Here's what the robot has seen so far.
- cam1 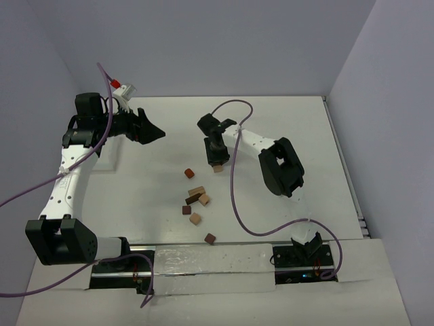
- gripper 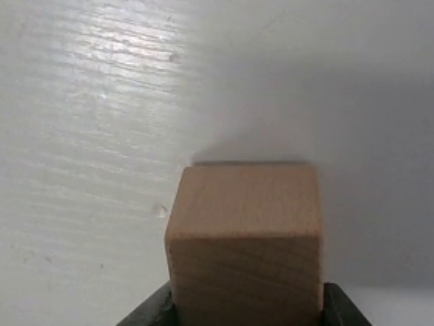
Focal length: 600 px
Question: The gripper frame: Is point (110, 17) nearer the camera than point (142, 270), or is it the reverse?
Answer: Point (110, 17) is the nearer one.

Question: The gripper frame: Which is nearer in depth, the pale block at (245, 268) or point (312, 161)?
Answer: Pretty sure it's the pale block at (245, 268).

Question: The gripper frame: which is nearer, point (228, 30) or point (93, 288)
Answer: Point (228, 30) sits closer.

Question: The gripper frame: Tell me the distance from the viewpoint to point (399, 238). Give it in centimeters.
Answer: It's roughly 14.4 cm from the lens.

